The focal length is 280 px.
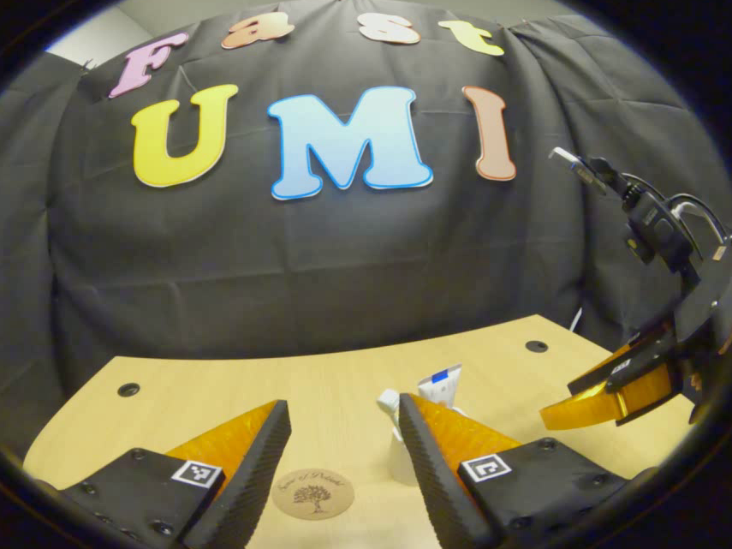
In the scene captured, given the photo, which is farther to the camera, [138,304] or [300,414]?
[138,304]

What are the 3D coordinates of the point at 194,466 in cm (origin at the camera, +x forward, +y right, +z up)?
(5.7, -5.6, -7.5)

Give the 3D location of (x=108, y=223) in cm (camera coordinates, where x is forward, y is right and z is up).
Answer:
(51.0, -72.7, 17.3)

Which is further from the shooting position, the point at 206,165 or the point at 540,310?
the point at 540,310

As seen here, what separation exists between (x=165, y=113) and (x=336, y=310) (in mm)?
828

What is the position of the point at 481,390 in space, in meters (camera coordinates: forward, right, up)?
(0.445, 0.225, -0.246)

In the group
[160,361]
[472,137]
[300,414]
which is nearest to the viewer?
[300,414]

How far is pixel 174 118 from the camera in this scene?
0.51 metres

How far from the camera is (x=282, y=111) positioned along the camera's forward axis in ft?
1.90

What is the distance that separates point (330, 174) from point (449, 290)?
1.563ft

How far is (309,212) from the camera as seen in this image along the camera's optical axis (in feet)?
2.12

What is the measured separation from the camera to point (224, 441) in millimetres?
82

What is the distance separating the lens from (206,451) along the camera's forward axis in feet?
0.23

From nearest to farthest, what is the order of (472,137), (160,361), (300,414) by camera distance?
1. (300,414)
2. (160,361)
3. (472,137)

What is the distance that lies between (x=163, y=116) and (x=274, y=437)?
0.90m

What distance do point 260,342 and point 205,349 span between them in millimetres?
171

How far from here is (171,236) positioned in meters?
0.58

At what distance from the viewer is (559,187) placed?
779mm

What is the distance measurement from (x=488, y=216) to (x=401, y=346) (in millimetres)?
490

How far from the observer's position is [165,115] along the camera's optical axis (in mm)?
498

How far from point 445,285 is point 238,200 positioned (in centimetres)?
60.6

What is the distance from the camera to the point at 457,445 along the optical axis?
85mm
